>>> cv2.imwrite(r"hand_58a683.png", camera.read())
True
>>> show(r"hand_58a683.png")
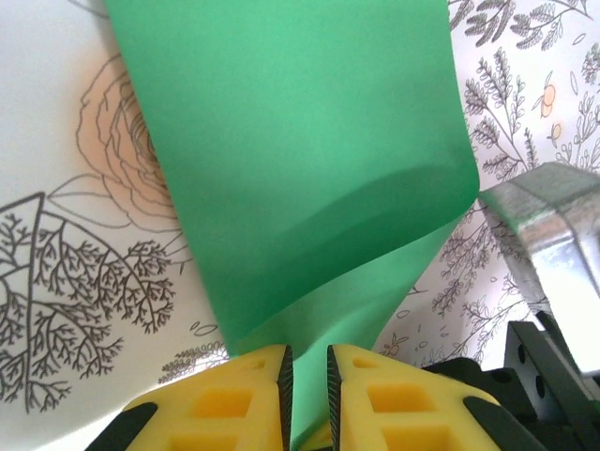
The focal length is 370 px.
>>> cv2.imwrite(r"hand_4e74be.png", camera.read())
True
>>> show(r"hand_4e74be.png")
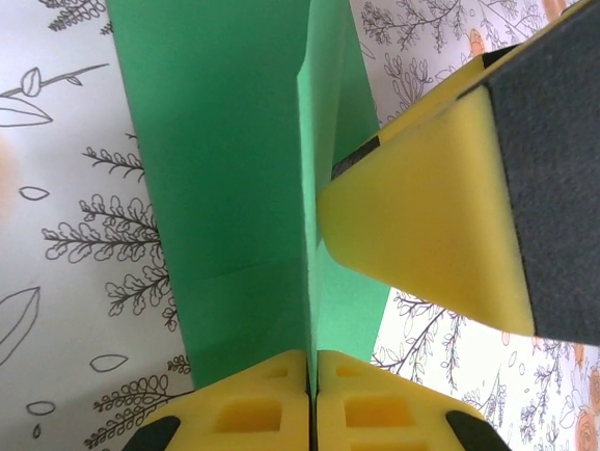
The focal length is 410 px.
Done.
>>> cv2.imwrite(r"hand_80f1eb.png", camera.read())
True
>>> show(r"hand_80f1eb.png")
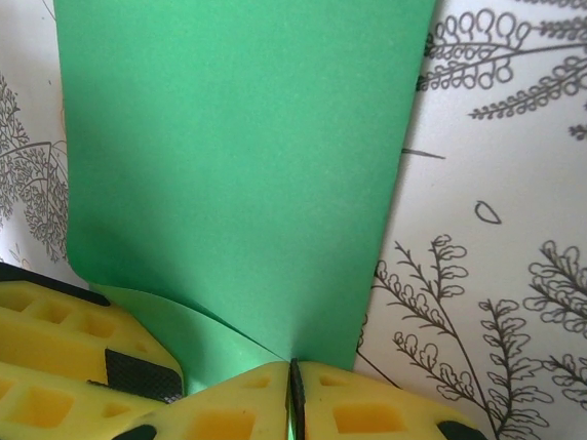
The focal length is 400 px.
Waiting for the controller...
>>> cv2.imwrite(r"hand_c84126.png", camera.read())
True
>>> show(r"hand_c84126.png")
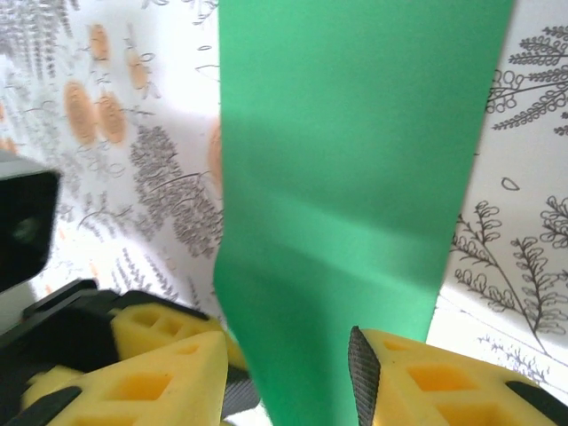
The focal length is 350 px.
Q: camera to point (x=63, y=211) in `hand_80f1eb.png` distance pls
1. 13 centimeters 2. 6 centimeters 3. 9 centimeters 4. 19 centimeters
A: 1. 13 centimeters
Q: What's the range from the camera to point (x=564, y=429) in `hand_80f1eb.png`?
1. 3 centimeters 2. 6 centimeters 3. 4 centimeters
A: 2. 6 centimeters
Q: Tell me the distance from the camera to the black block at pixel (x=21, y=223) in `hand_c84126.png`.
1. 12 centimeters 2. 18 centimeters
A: 1. 12 centimeters
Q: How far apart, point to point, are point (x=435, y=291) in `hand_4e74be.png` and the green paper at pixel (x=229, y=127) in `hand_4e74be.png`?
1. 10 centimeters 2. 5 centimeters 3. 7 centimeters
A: 3. 7 centimeters
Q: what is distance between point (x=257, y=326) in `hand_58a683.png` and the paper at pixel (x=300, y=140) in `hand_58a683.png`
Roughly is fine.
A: 5 centimeters
